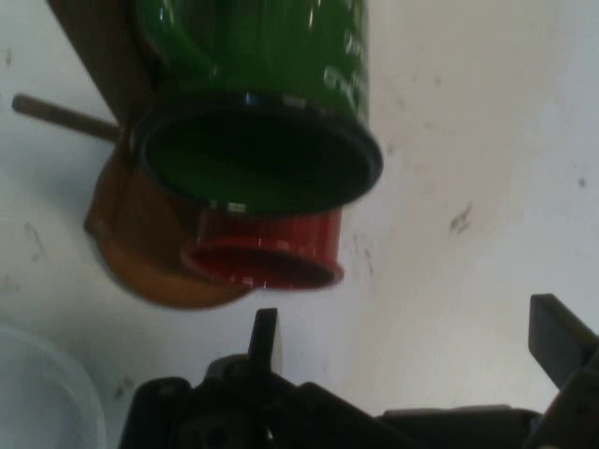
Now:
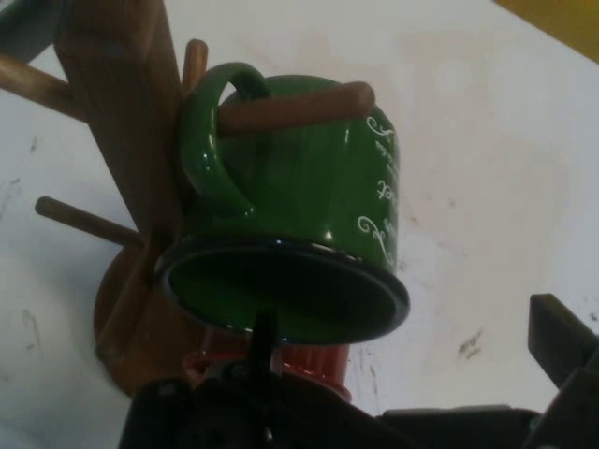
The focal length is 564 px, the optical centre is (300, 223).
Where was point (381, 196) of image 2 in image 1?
[348, 50]
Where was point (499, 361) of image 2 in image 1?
[489, 232]
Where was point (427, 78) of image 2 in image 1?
out of view
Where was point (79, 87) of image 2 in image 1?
out of view
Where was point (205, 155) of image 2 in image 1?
[160, 9]
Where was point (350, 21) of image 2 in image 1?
out of view
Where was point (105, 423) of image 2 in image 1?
[117, 319]
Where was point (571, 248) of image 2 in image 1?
[559, 116]
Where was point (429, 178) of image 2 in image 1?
[413, 57]
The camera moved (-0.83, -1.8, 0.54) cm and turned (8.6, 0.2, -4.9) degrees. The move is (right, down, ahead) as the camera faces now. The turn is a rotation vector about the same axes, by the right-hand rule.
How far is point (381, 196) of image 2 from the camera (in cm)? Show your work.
Match in image 1: (348, 50)
Lens distortion: small
Corrected for the turn = (348, 50) rotated by (-8.6, -0.2, 4.9) degrees = (355, 144)
Shift in y = 144 − 196 = -52 px
Pixels from centre = 144 − 223 = -79 px
Depth = (focal length × move down − pixels from centre × move ahead) ÷ shift = (564 × (-1.8) − (-79) × 0.54) ÷ (-52) = (-1015.2 − (-42.66)) ÷ (-52) = -972.54 ÷ (-52) = 18.7 cm
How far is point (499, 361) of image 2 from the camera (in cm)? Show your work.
Match in image 1: (489, 232)
Lens distortion: small
Corrected for the turn = (489, 232) rotated by (-8.6, -0.2, 4.9) degrees = (485, 334)
Shift in y = 334 − 361 = -27 px
Pixels from centre = 334 − 223 = 111 px
Depth = (focal length × move down − pixels from centre × move ahead) ÷ shift = (564 × (-1.8) − 111 × 0.54) ÷ (-27) = (-1015.2 − 59.94) ÷ (-27) = -1075.14 ÷ (-27) = 39.8 cm
